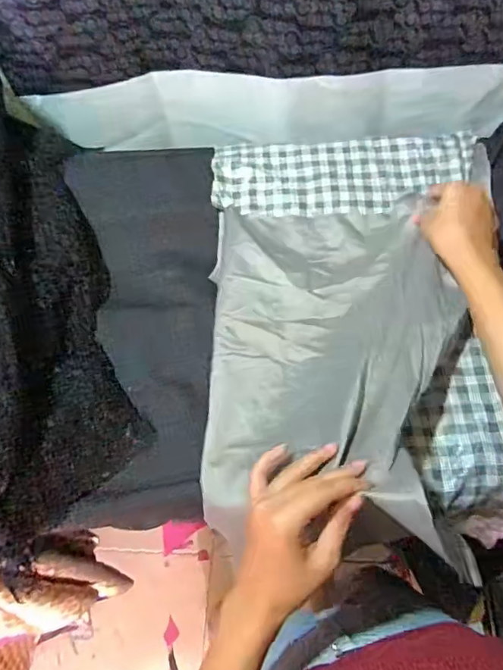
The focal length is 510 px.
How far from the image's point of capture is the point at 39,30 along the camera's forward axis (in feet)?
2.33

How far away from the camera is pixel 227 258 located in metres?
0.57

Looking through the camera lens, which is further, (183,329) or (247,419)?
(183,329)

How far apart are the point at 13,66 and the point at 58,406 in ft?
1.84

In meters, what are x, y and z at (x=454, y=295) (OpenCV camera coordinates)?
(0.209, -0.041, 0.512)

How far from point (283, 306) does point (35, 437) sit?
0.897 ft

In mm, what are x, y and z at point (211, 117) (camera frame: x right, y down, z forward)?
(-68, -373, 876)

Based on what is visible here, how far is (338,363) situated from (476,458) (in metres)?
0.16

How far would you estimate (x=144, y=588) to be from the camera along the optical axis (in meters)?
1.25

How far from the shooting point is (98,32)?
74.0 centimetres

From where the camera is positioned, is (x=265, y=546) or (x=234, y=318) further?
(x=234, y=318)

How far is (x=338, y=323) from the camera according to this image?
537 mm

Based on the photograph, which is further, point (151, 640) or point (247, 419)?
point (151, 640)

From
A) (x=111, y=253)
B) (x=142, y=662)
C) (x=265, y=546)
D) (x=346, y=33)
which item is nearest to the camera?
(x=265, y=546)

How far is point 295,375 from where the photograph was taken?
1.703ft

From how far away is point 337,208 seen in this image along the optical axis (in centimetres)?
62.5

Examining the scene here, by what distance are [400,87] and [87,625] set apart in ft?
4.27

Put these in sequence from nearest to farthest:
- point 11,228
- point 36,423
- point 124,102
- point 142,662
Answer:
point 36,423
point 11,228
point 124,102
point 142,662

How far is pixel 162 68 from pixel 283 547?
29.08 inches

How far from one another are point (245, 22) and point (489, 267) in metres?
0.51

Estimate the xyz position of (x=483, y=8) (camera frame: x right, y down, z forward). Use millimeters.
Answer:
(318, -447, 683)

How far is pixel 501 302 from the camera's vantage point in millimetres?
446

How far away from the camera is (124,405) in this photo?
523 millimetres
